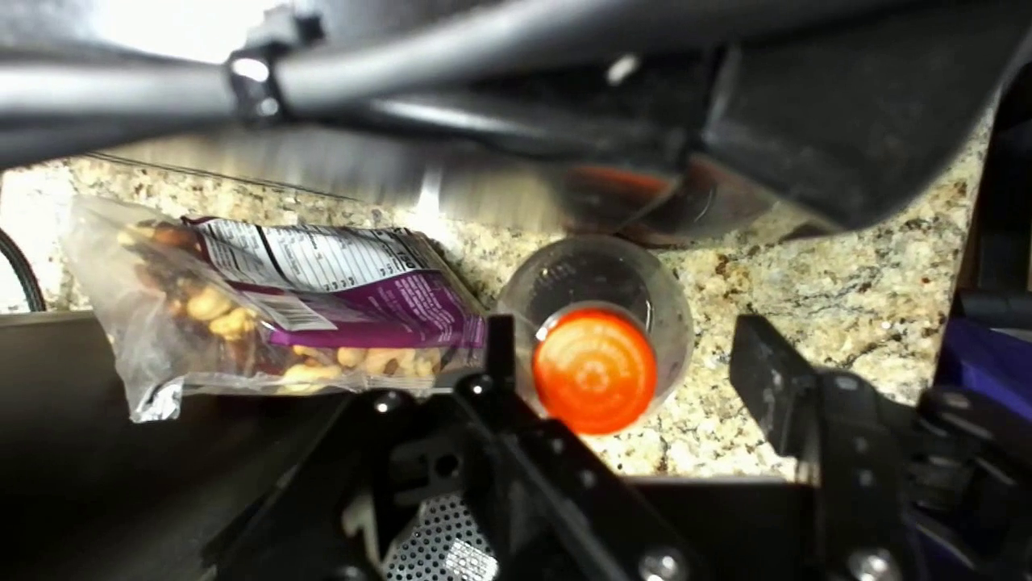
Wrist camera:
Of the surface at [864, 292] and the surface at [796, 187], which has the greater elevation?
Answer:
the surface at [796, 187]
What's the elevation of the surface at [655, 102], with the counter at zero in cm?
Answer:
29.2 cm
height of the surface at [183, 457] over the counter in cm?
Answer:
17.6 cm
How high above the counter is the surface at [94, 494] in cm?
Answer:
21.2 cm
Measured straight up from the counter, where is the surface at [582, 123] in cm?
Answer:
29.1 cm
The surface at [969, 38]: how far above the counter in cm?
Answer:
29.2 cm
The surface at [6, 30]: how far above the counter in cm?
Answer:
29.3 cm
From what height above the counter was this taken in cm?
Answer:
36.1 cm
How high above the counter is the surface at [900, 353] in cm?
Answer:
0.0 cm
